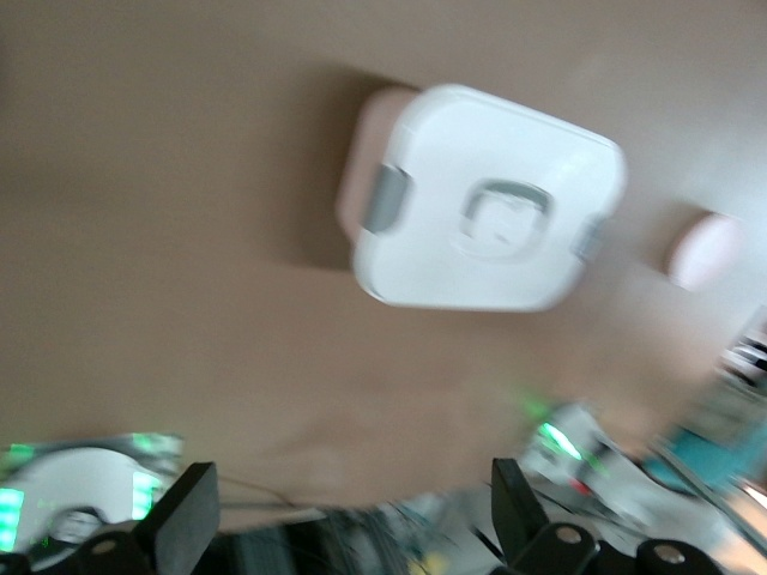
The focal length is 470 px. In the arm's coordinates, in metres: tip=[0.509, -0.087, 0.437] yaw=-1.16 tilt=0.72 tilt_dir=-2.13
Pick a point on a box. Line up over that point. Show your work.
Box: pixel (485, 198)
Spot straight below the gripper: (186, 122)
Offset right in the picture ≈ 0.266 m
Offset up in the picture ≈ -0.078 m
Picture right, in the arm's axes = (cos(yaw), sin(yaw)) = (cos(-1.16), sin(-1.16)) = (0.399, -0.917)
Picture up, in the arm's axes = (-sin(yaw), cos(yaw)) = (0.917, 0.399)
Move = offset right × picture right + offset up × picture up = 0.266 × (0.399, -0.917) + (-0.078) × (0.917, 0.399) = (0.035, -0.275) m
New position = tip + move = (0.509, -0.087) + (0.035, -0.275) = (0.544, -0.362) m
Length of the move = √(0.035² + (-0.275)²) = 0.277 m
Lined up before the move (within 0.02 m)? 0.277 ≥ 0.02, so no
